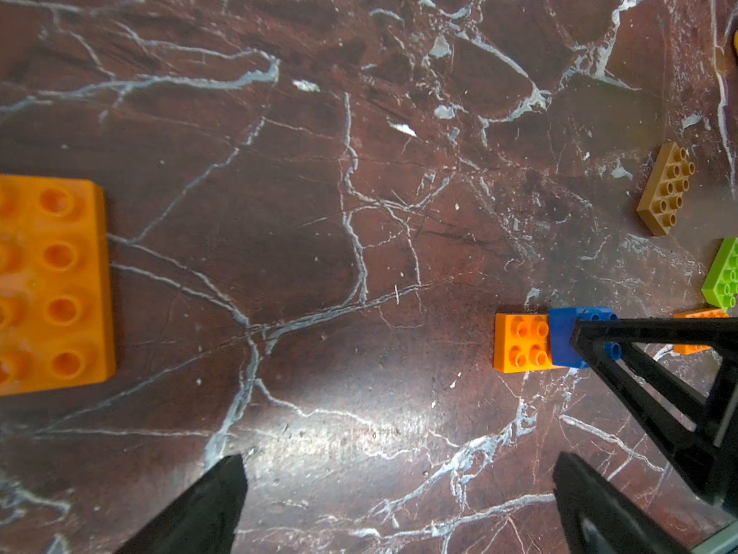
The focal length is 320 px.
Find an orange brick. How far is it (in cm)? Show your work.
Location: (31, 224)
Edges: (27, 176), (43, 389)
Size in pixels = sqrt((43 - 27)^2 + (389 - 176)^2) = 214 px
Real size ≈ 6.3 cm
Depth = focal length * real size / size in pixels = 320 * 6.3 / 214 = 9.4 cm
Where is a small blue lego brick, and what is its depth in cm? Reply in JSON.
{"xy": [563, 317], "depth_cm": 18.7}
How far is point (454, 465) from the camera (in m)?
0.182
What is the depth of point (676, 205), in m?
0.250
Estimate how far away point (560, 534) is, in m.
0.221
